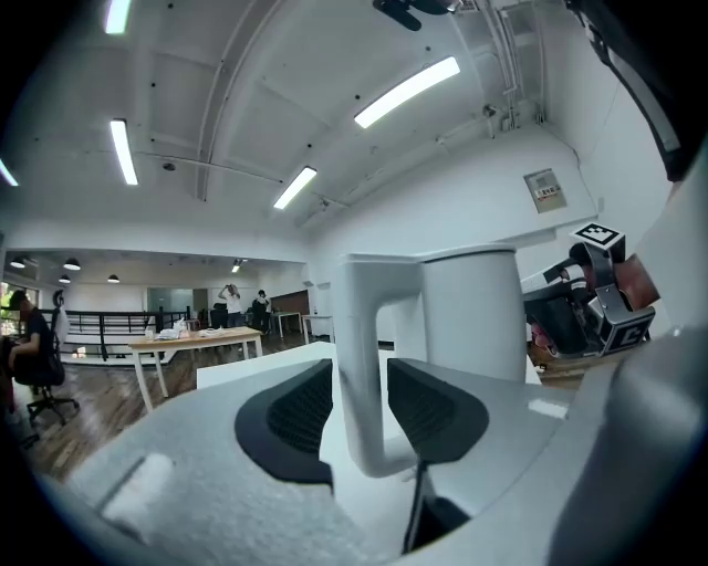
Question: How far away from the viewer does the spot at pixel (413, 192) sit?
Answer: roughly 2493 millimeters

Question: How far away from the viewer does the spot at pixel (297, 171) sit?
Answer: roughly 2590 millimeters

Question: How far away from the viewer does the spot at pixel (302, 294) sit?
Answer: roughly 4854 millimeters

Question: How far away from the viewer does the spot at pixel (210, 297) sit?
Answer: roughly 4302 millimeters

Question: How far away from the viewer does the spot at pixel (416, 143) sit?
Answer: roughly 2069 millimeters

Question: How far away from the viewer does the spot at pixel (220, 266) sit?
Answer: roughly 4599 millimeters

